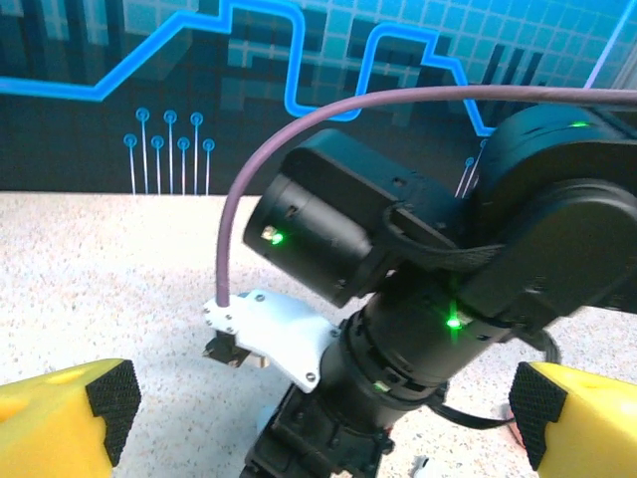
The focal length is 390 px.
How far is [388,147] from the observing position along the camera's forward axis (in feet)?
2.299

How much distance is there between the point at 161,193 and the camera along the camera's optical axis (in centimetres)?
61.8

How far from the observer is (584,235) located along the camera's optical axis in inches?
4.42

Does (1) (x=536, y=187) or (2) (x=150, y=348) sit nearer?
(1) (x=536, y=187)

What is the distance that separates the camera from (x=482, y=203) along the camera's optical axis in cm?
13.2

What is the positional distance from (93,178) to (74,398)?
59.6 centimetres

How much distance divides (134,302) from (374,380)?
0.321m

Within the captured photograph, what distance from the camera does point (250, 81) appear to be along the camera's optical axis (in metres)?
0.567

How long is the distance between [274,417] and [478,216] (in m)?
0.150

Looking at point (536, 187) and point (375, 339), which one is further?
point (375, 339)

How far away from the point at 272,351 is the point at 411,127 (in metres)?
0.571

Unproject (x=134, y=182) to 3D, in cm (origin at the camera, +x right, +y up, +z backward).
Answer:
(-28.4, 8.6, -59.7)

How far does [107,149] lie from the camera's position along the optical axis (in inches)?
22.03

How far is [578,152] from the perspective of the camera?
0.113 metres

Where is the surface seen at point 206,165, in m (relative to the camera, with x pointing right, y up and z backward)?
(-0.178, 0.116, -0.616)

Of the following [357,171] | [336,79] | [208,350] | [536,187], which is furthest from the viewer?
[336,79]

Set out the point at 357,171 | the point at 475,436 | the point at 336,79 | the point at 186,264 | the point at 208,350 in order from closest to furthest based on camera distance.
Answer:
1. the point at 357,171
2. the point at 208,350
3. the point at 475,436
4. the point at 186,264
5. the point at 336,79

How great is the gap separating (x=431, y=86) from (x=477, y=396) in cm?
49.7

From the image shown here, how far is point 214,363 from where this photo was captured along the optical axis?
0.372 m

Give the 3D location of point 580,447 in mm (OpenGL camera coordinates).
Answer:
(47, -38, -69)

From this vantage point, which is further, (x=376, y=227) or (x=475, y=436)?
(x=475, y=436)

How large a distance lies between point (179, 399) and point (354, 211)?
0.874ft

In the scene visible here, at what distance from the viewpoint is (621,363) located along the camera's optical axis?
47.8 cm
